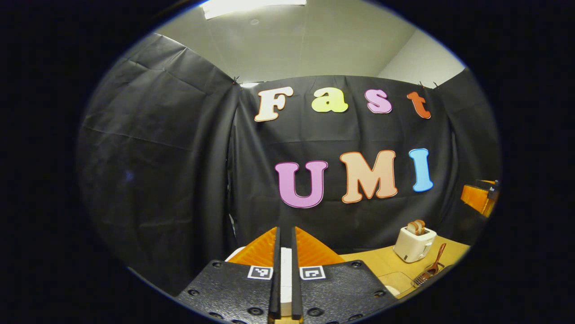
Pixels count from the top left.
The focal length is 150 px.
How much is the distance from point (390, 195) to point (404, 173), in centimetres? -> My estimate is 16.9 centimetres.
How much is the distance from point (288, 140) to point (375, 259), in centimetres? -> My estimate is 88.2 centimetres.
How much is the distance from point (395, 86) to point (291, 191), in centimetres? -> My estimate is 119.0 centimetres.
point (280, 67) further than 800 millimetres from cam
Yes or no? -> yes
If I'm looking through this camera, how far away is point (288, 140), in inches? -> 33.1 inches, roughly.
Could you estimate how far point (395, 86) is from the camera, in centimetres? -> Around 72.4 centimetres.
